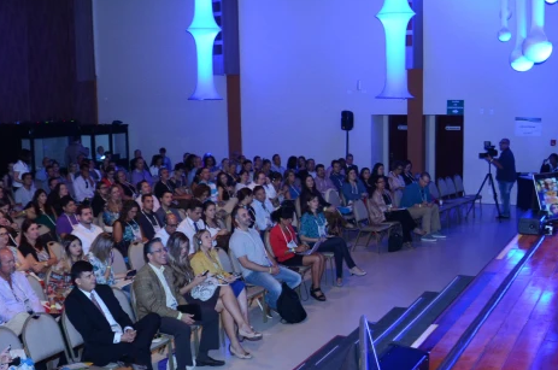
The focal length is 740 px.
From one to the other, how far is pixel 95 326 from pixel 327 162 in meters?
11.9

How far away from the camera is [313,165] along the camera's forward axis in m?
14.6

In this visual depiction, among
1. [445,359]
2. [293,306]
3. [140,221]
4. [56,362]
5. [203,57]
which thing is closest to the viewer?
[445,359]

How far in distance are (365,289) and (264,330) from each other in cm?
186

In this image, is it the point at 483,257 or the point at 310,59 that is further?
the point at 310,59

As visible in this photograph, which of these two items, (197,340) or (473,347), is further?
(197,340)

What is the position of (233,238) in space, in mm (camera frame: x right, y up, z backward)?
(-472, -548, -7666)

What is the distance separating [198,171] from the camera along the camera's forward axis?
12.9 meters

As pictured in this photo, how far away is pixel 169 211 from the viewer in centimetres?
860

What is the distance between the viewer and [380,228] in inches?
426

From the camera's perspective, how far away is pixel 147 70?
19.1m

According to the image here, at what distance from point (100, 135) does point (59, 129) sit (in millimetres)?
1380

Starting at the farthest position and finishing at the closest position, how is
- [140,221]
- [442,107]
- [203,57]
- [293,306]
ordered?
[442,107] → [203,57] → [140,221] → [293,306]

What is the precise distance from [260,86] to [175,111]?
98.1 inches

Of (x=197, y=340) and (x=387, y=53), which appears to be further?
(x=387, y=53)

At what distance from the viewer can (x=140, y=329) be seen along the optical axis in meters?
5.83

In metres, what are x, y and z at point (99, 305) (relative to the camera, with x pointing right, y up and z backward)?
(-1.40, -0.94, -5.82)

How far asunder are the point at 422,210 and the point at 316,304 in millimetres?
4239

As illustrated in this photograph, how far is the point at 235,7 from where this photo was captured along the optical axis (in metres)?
17.8

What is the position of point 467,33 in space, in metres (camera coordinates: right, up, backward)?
(3.91, 3.15, -15.45)

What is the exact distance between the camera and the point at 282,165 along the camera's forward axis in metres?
18.0

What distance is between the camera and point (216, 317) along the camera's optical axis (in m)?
6.64

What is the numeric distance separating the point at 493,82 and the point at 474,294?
10093mm
